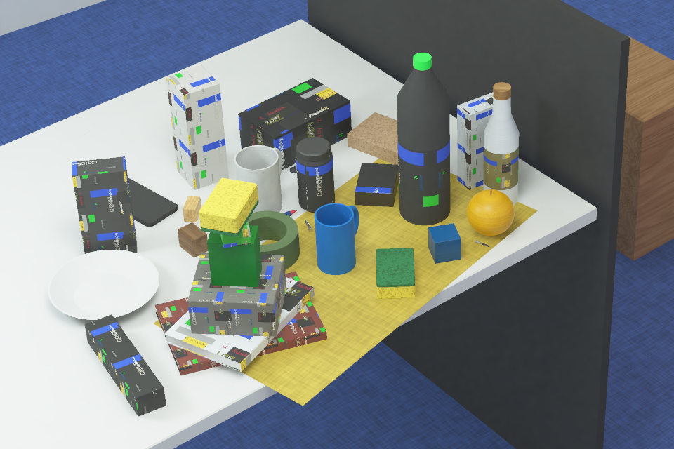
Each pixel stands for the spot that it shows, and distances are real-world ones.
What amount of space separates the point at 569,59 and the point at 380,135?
40.0cm

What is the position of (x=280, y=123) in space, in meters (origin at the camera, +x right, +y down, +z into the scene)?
(-0.101, -0.181, 3.153)

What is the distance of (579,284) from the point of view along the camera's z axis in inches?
126.76

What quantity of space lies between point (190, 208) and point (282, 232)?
0.584 feet

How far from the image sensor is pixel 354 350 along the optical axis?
9.076 ft

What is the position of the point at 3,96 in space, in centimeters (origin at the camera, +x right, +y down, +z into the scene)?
(-91.5, -35.2, 482.7)

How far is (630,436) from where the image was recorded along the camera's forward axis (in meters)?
3.661

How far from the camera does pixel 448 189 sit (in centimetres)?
300.9

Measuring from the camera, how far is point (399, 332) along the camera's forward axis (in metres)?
3.852

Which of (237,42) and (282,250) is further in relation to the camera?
(237,42)

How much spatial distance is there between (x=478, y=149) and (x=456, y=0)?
0.302 m

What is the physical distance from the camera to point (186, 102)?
3022 mm

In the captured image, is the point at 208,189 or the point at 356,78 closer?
the point at 208,189

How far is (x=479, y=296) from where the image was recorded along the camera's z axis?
3518 mm

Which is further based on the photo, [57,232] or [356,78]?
[356,78]

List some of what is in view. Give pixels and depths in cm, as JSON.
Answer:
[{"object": "bottle", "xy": [423, 145], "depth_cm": 291.9}, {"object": "cube", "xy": [444, 243], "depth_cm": 291.1}]

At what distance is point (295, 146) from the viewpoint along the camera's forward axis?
124.56 inches

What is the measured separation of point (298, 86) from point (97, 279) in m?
0.573
